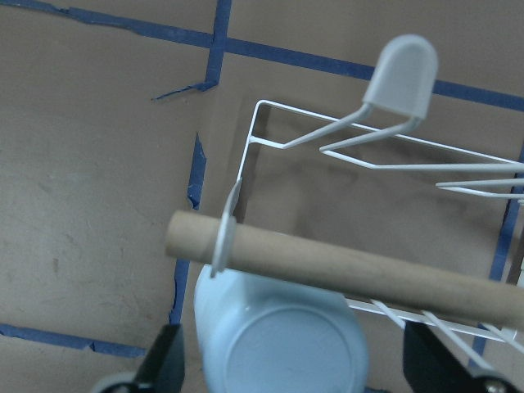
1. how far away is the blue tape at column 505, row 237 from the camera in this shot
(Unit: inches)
11.3
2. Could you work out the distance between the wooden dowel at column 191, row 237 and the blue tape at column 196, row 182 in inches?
7.0
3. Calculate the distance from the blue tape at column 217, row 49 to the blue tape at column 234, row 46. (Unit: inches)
0.5
